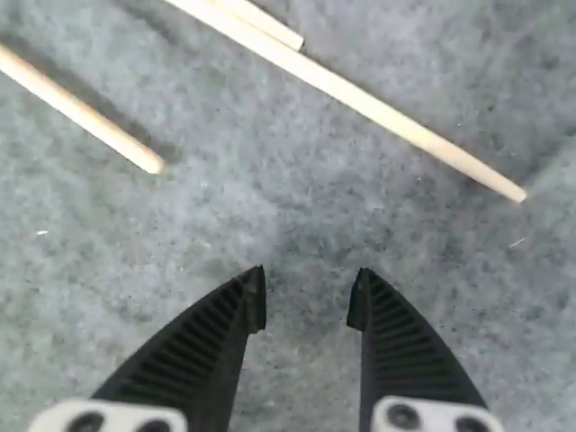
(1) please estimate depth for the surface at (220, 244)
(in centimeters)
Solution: 12.7
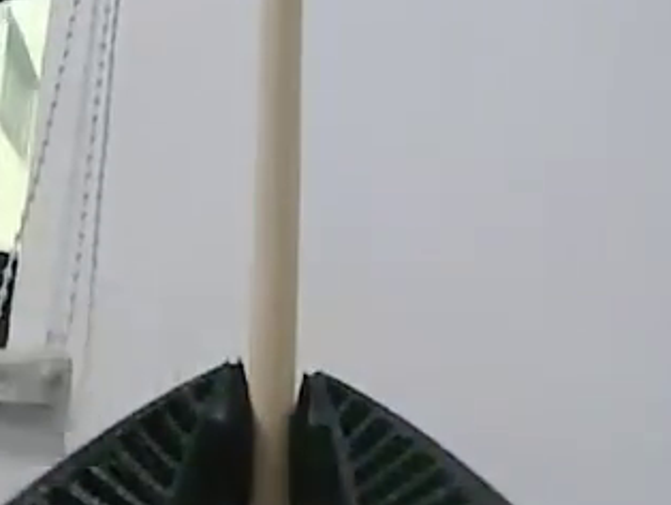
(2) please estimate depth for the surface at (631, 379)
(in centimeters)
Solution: 36.9
